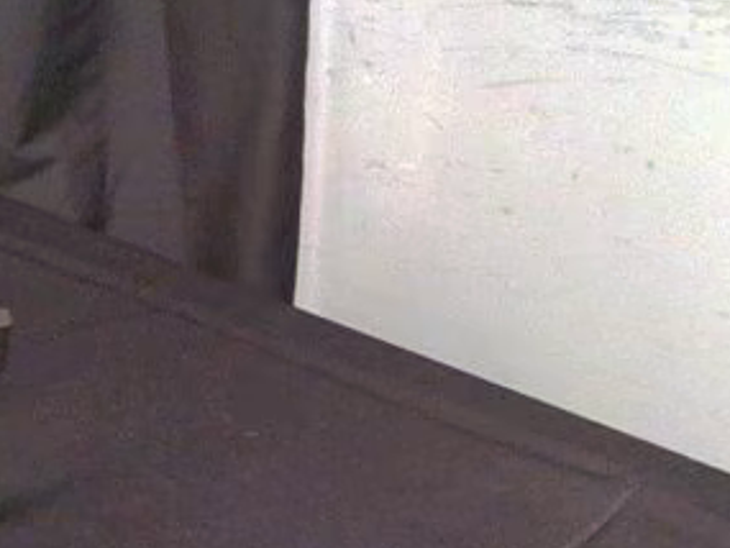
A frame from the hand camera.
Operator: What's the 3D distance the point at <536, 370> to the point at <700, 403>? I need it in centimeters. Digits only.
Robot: 12.7
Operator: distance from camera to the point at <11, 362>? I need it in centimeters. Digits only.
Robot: 45.3
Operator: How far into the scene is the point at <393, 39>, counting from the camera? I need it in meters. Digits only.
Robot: 0.823
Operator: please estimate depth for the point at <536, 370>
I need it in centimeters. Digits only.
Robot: 79.9
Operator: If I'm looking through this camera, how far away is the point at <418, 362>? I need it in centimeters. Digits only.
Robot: 48.6
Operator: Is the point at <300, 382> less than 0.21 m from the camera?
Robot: no
